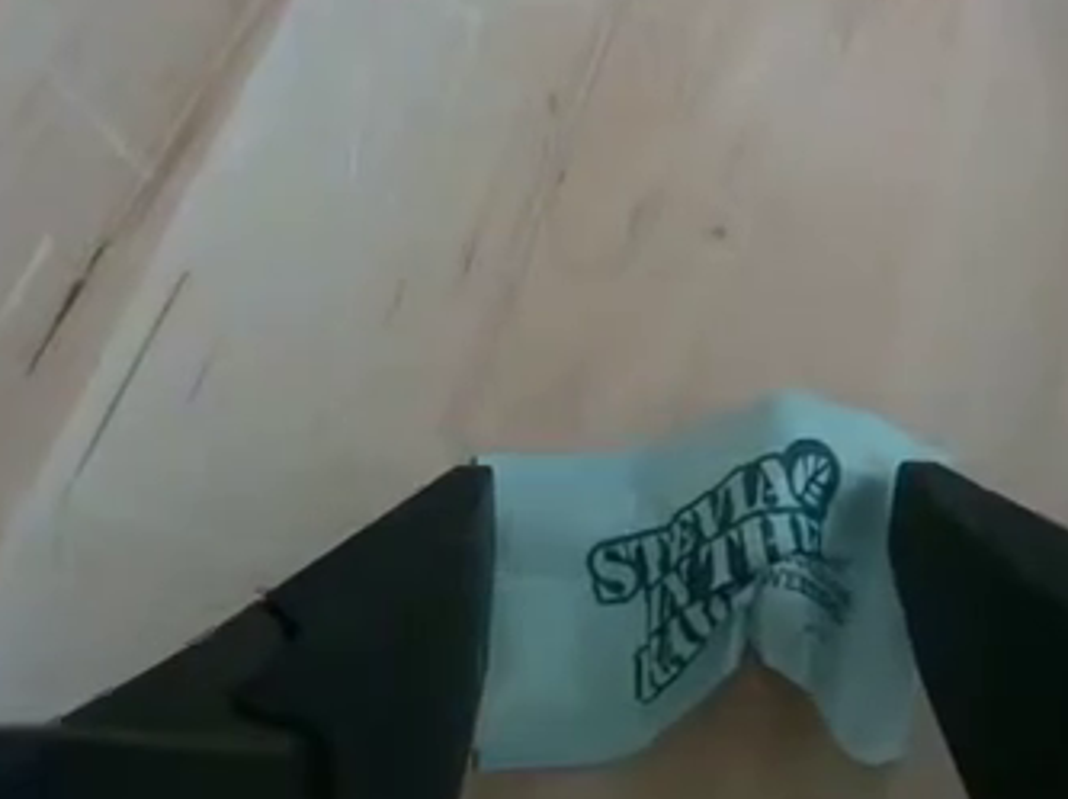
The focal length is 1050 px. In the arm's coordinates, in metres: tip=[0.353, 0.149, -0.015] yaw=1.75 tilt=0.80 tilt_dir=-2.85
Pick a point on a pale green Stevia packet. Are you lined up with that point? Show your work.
Pale green Stevia packet: at (691, 588)
Going straight down, the gripper lands at: (720, 523)
Gap right in the image ≈ -0.002 m
Gap up in the image ≈ -0.008 m
Image right, in the arm's axes = (cos(yaw), sin(yaw)) = (cos(1.75), sin(1.75)) = (-0.178, 0.984)
Image up, in the arm's axes = (-sin(yaw), cos(yaw)) = (-0.984, -0.178)
Move = gap right × image right + gap up × image up = -0.002 × (-0.178, 0.984) + (-0.008) × (-0.984, -0.178) = (0.008, -0.001) m
New position = tip + move = (0.353, 0.149) + (0.008, -0.001) = (0.361, 0.148) m
Length of the move = √(0.008² + (-0.001)²) = 0.008 m
Lined up (within 0.02 m)? 0.008 < 0.02, so yes
